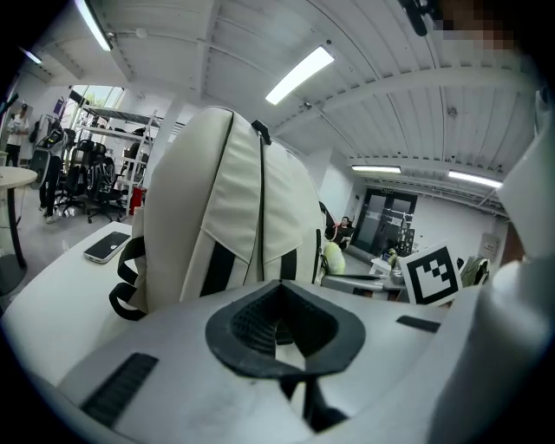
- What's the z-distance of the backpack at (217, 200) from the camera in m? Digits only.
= 0.14
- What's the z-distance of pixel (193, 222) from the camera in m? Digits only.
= 0.13
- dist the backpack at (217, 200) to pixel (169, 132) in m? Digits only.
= 3.36
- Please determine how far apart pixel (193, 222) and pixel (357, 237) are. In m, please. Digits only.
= 5.26
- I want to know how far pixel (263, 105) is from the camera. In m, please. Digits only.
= 2.27
